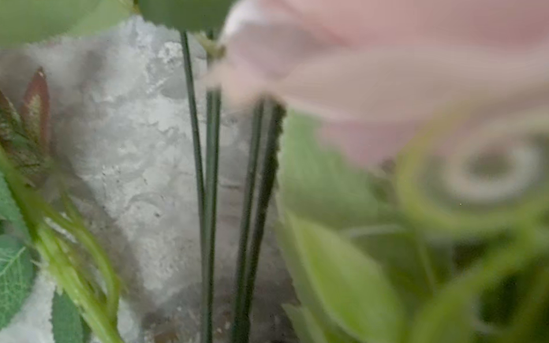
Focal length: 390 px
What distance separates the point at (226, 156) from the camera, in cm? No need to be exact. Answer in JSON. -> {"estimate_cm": 13}
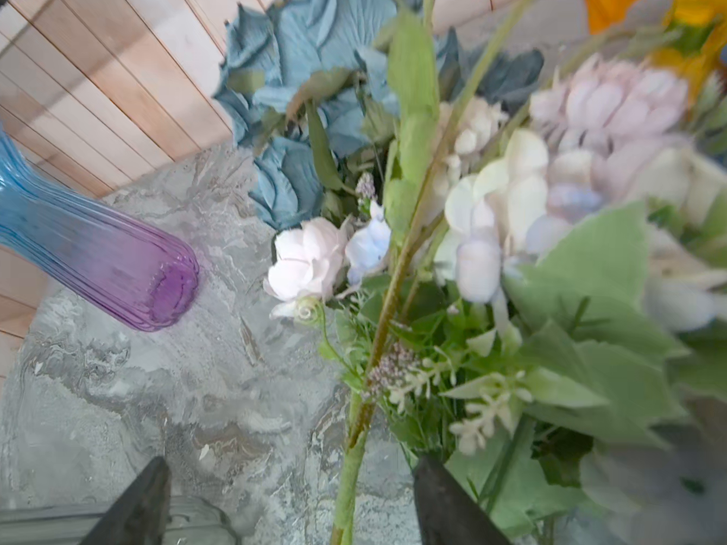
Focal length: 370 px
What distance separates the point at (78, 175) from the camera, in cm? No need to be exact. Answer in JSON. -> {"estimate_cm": 61}
